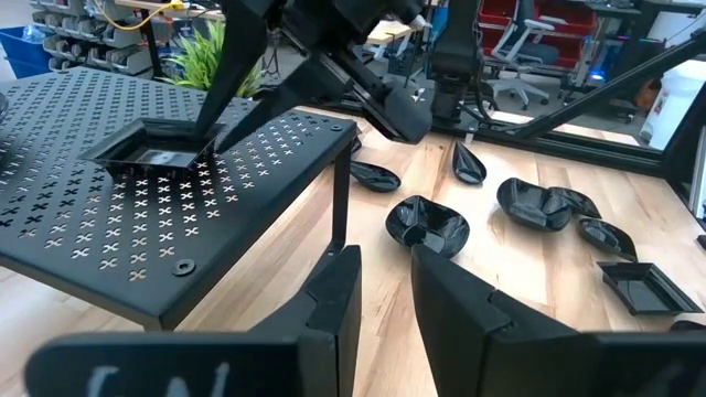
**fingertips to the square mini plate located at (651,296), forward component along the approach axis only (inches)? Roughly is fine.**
7 inches

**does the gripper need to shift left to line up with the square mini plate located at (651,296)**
no

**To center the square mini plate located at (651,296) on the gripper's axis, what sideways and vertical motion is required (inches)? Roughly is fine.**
right: 11 inches, down: 6 inches

